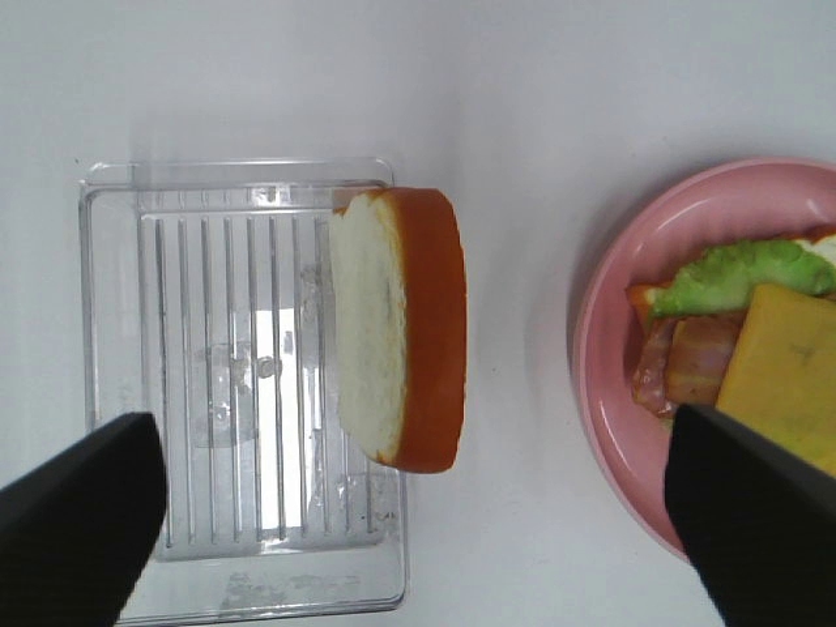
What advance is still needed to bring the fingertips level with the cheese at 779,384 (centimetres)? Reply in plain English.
Counting only the direction the gripper points, the cheese at 779,384 is ahead of the jaw tips by 16.8 cm.

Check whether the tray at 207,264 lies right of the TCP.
no

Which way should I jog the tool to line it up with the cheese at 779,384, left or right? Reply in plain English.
In this image, the cheese at 779,384 sits on the gripper's right.

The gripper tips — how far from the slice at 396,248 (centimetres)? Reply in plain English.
The distance from the fingertips to the slice at 396,248 is 9.4 cm.

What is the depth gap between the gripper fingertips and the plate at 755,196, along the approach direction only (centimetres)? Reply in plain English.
Looking down the gripper's axis, the fingertips are behind the plate at 755,196 by 22.5 cm.

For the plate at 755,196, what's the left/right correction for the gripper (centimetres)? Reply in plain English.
For the fingers to line up with the plate at 755,196, the hand should shift 17.8 cm right.

